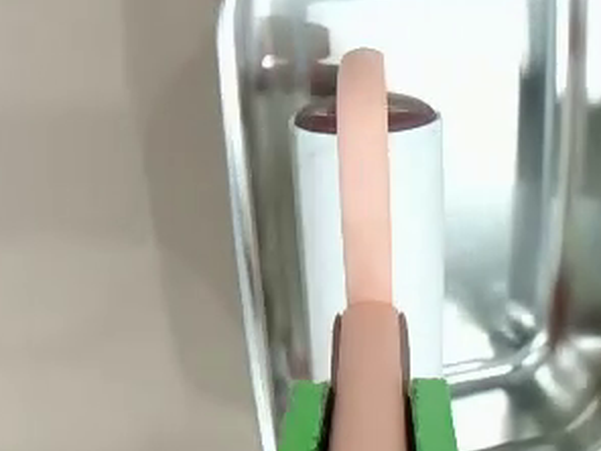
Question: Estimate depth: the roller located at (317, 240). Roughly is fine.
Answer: about 0.19 meters

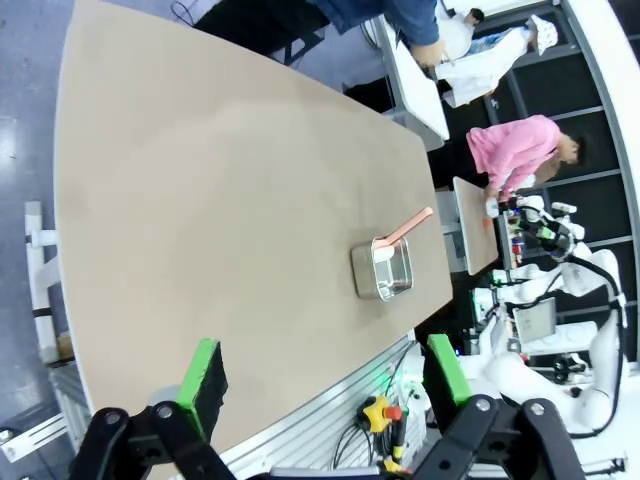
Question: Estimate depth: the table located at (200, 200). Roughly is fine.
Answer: about 0.44 meters

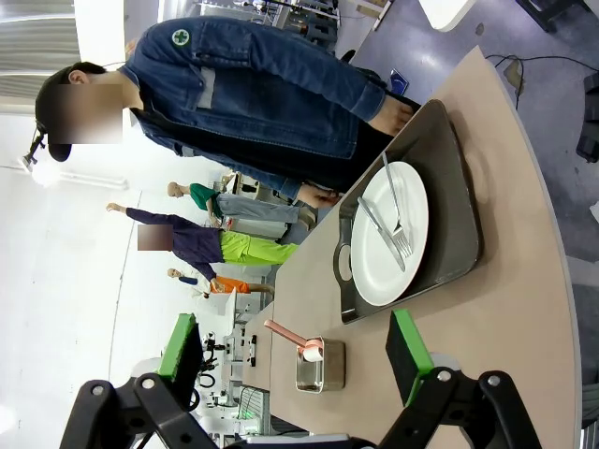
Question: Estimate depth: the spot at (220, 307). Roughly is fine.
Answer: about 5.03 meters

